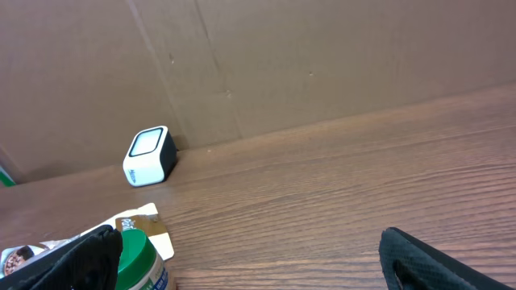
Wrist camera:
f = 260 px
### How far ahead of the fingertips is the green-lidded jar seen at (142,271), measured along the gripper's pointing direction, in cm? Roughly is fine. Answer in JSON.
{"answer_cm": 11}

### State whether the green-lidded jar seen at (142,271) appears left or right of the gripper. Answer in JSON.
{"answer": "left"}

